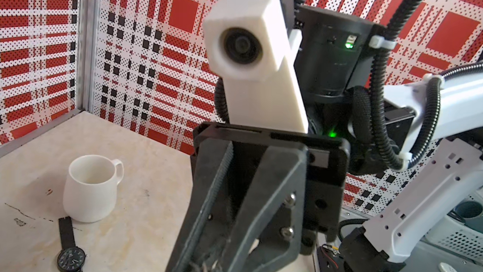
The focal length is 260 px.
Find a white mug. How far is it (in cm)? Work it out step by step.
Pixel: (92, 191)
Opposite edges: (65, 182), (116, 194)
Size in the image = sqrt((116 - 65)^2 + (194 - 182)^2) = 52 px
Physical size: about 9.0 cm
Depth = focal length * physical size / size in the image = 260 * 9.0 / 52 = 45.0 cm
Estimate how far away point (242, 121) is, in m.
0.172
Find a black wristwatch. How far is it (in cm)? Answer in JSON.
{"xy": [72, 261], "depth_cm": 40.4}
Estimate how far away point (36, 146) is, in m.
0.598
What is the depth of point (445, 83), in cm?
27.1
